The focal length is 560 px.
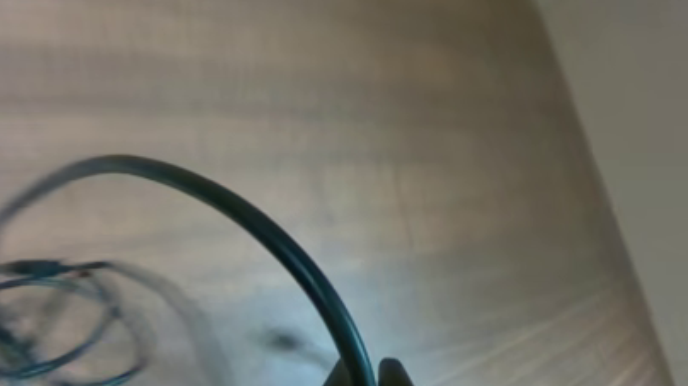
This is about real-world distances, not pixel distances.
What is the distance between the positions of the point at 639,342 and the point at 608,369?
109mm

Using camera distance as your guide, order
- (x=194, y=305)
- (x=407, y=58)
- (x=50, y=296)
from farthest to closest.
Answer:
1. (x=407, y=58)
2. (x=194, y=305)
3. (x=50, y=296)

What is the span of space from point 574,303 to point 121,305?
21.91 inches

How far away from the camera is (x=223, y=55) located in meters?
0.483

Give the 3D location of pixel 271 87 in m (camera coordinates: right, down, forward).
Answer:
(-0.065, -0.096, 0.505)

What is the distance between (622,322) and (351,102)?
1.677 feet

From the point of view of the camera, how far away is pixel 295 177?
490 millimetres

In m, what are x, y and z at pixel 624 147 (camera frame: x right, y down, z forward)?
(0.433, -0.071, 0.825)

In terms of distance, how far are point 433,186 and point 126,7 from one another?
34.1cm

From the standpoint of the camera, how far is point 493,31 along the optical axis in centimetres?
78.5

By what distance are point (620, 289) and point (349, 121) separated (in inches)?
19.92

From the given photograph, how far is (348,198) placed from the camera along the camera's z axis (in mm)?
519

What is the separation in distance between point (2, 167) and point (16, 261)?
60 millimetres

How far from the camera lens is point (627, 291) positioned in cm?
79.4

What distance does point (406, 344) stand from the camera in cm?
50.7

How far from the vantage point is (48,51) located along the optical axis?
394 millimetres

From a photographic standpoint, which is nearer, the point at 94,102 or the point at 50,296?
the point at 50,296

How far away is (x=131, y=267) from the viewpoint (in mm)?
382

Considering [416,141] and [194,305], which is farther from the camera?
[416,141]

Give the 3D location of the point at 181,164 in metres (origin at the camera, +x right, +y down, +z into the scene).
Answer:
(-0.123, -0.022, 0.427)

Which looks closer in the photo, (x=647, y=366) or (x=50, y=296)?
(x=50, y=296)

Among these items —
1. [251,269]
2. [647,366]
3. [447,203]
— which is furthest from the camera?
[647,366]

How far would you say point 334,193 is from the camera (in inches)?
20.14
